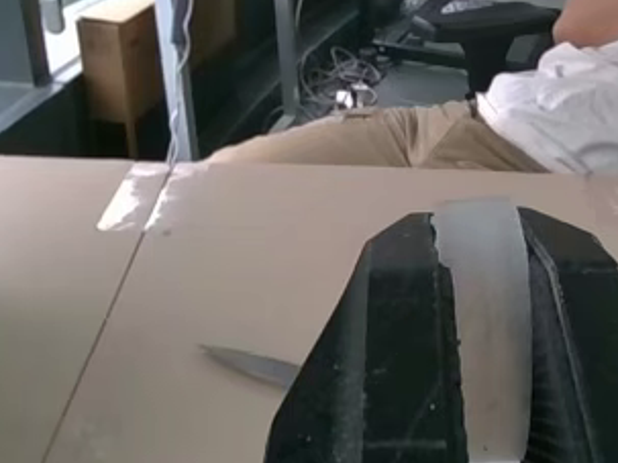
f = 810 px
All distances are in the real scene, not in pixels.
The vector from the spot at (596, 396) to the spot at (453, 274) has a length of 2.3 cm.
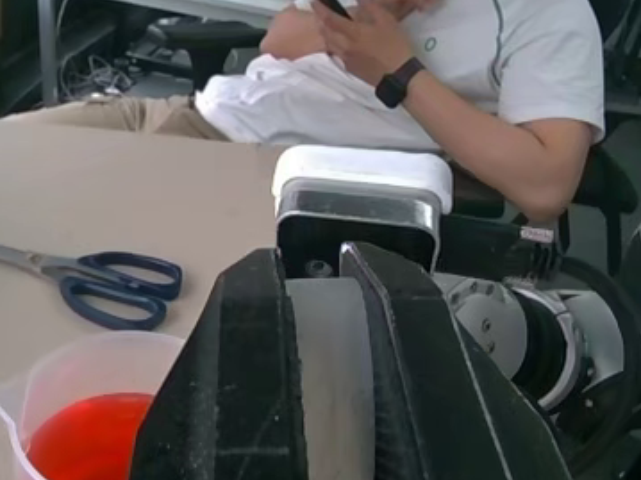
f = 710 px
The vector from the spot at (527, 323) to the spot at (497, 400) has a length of 24.0 cm.
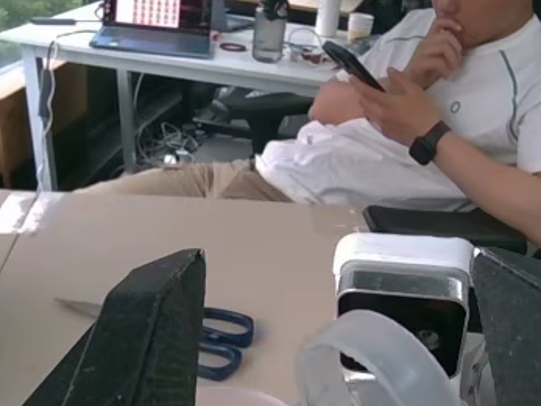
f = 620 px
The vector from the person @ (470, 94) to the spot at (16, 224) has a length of 72.8 cm.
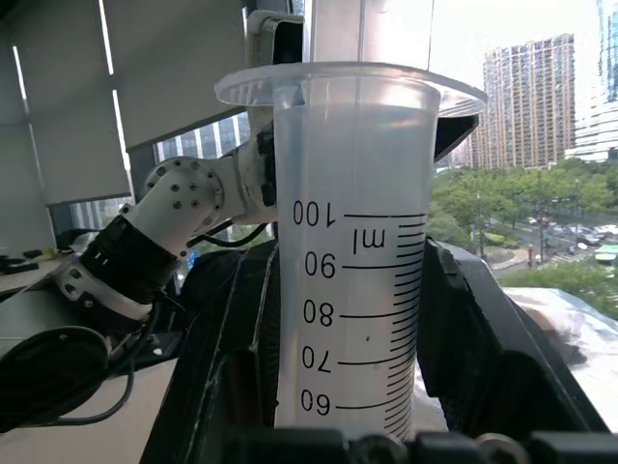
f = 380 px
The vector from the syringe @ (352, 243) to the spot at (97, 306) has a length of 24.1 cm.
